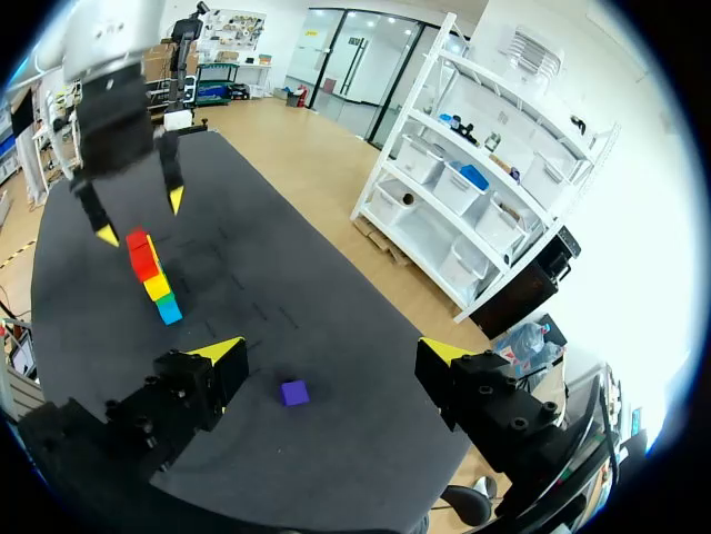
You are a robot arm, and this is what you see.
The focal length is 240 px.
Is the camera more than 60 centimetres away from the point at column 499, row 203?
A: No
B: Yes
B
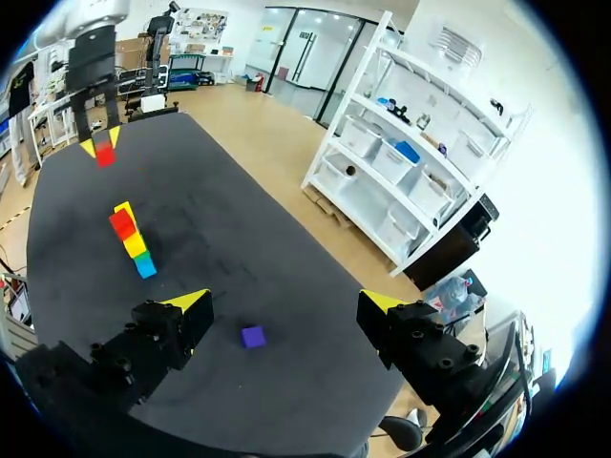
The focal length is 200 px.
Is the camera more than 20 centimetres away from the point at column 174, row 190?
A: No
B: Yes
B
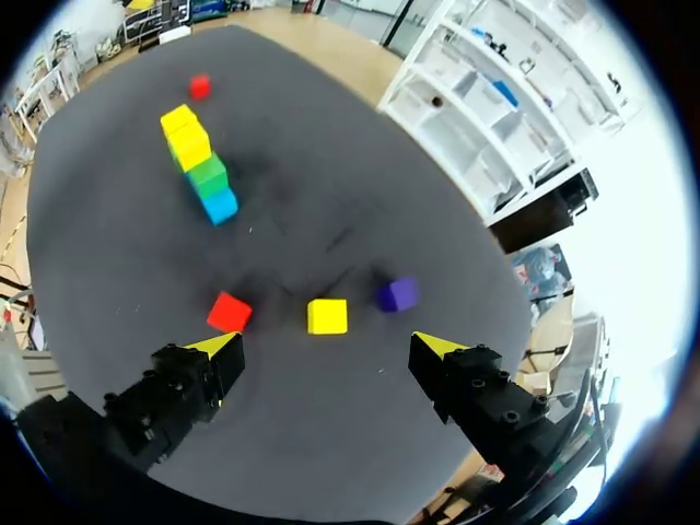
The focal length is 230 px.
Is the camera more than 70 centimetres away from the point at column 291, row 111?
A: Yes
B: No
B
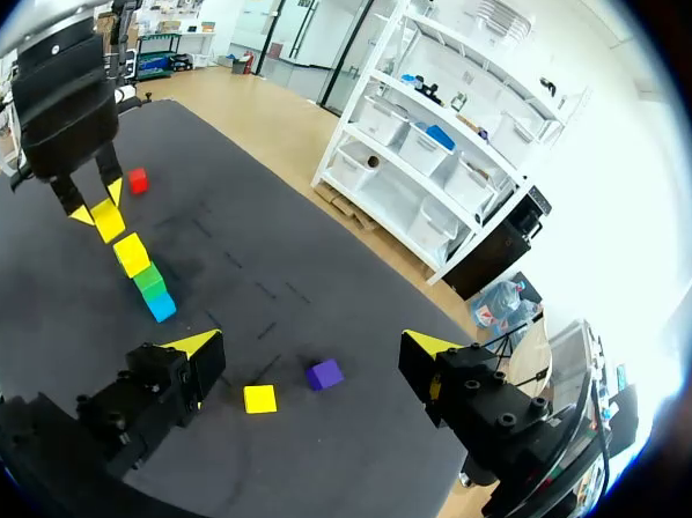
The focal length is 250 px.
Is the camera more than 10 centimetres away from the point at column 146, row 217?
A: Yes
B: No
A
